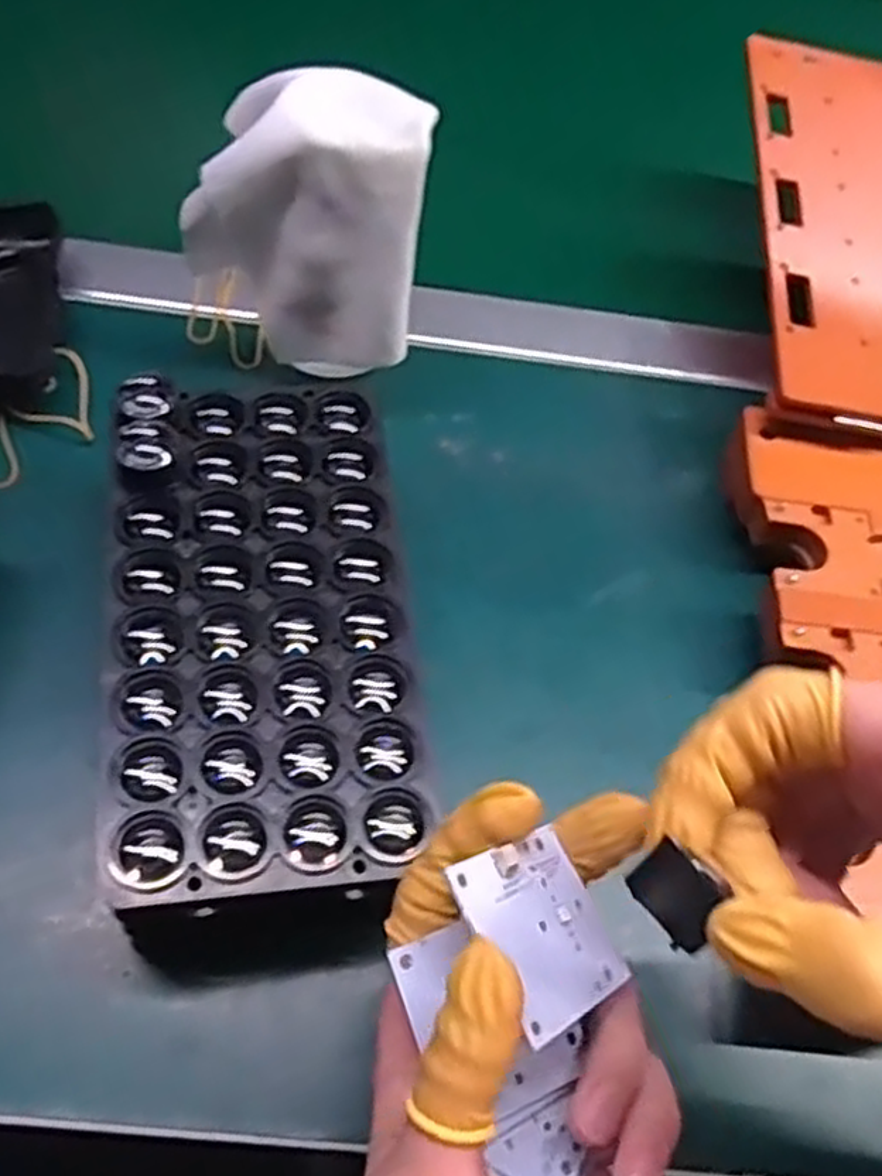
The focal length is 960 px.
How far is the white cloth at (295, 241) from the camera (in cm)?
40.3
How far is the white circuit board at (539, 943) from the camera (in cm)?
23.7
